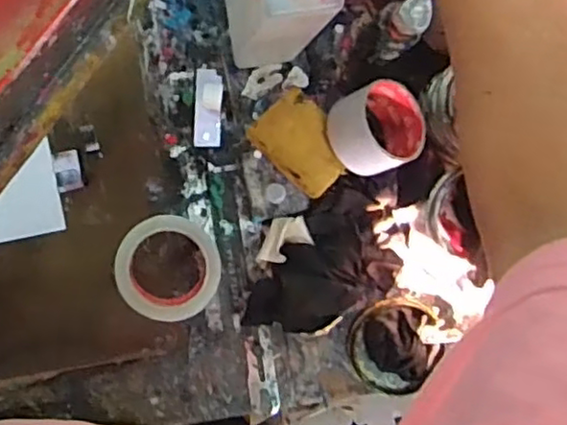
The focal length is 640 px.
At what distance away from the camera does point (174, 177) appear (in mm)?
683

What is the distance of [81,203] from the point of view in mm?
660

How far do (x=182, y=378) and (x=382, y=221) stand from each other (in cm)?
27.1

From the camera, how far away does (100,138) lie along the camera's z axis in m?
0.666

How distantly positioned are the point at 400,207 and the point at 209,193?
199mm

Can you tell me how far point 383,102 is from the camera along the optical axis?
685mm

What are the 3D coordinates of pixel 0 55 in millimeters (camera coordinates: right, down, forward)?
(-194, -108, 417)

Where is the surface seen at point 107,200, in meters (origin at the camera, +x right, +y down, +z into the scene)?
(-0.189, -0.012, 0.668)

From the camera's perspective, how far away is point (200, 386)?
0.687m

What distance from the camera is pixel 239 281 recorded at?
692 millimetres

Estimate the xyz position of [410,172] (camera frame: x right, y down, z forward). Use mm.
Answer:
(122, -40, 690)

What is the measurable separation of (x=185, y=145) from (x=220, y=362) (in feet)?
0.776

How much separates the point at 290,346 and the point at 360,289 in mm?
99

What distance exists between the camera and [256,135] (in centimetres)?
65.2

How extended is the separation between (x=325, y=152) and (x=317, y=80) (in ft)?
0.281

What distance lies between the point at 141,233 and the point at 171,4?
0.247 metres

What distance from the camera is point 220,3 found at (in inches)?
26.79

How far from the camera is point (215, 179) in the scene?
691 millimetres
